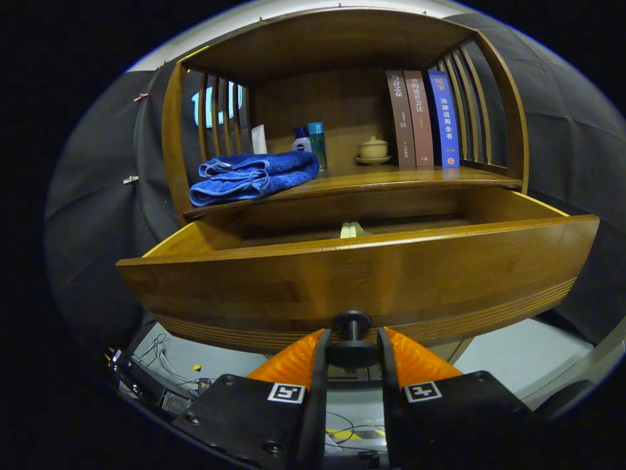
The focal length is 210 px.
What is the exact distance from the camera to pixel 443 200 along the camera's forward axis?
343mm

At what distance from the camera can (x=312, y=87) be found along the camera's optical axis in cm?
46.2

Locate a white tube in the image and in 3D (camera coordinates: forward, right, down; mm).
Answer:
(259, 139), at (478, -147, -273)

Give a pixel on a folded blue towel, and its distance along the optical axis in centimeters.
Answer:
(250, 175), 27.8 centimeters

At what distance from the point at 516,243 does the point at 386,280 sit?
0.333 ft

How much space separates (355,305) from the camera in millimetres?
136

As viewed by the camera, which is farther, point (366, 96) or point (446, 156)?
point (366, 96)

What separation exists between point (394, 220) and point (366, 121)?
0.34m

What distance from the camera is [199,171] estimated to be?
327mm

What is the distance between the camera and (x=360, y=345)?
100 mm

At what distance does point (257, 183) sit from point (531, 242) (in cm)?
29.0

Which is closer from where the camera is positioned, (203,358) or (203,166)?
(203,166)

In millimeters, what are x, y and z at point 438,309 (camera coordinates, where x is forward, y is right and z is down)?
(127, 89, 63)

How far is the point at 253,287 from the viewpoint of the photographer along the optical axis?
0.477 ft

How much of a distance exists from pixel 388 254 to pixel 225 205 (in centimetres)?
24.3

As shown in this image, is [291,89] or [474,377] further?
[291,89]

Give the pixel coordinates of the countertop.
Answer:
[390, 177]

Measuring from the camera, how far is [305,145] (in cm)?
49.6

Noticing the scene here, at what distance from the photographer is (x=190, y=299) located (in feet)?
0.55

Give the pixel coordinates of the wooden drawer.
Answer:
(357,274)

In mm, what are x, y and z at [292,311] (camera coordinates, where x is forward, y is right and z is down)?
(148, -17, 63)
